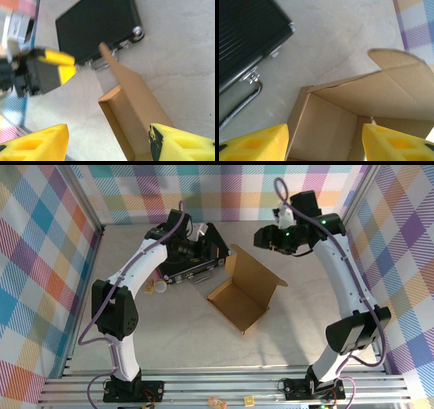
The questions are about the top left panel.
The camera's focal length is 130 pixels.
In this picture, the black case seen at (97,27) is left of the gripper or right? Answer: That's left.
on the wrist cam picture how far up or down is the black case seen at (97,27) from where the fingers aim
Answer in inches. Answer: A correction of 1.7 inches up.
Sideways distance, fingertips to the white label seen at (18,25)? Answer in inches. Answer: Around 5.2 inches left.
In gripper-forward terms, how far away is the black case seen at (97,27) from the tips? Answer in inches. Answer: It's 13.9 inches.
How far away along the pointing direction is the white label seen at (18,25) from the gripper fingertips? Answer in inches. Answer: That'd be 5.7 inches.
